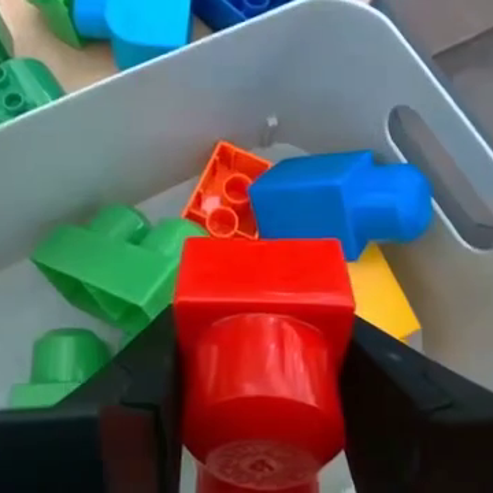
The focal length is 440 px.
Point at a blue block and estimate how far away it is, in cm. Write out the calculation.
Pixel: (326, 196)
Opposite edges: (255, 214), (431, 200)
Span in the image = √((431 - 255)² + (214 - 200)²) = 177 px
Actual span ≈ 6.1 cm
Distance = focal length × actual span / span in the image = 440 × 6.1 / 177 = 15.2 cm
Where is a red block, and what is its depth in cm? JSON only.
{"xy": [262, 303], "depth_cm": 7.5}
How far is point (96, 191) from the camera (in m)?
0.17
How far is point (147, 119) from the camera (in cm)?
15.1
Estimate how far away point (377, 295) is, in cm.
16.2
